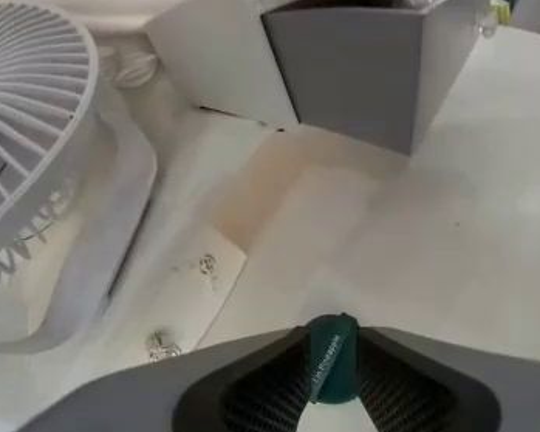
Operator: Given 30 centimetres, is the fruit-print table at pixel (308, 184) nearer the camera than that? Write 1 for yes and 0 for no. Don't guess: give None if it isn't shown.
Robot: None
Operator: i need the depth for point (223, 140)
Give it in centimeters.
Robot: 15.3 centimetres
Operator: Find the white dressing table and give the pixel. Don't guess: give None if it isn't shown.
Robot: (460, 242)
